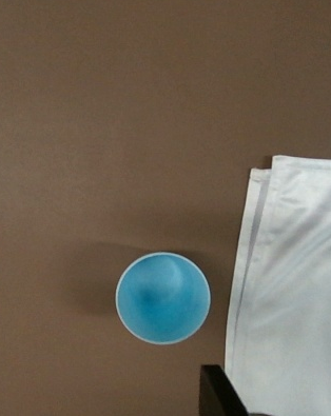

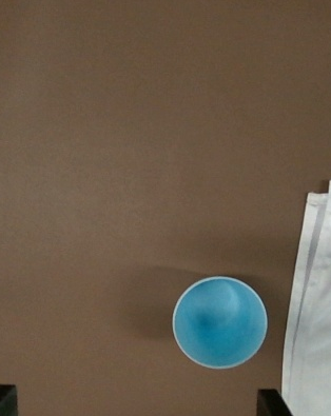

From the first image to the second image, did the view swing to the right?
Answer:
no
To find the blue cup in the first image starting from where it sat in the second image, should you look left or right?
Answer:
left
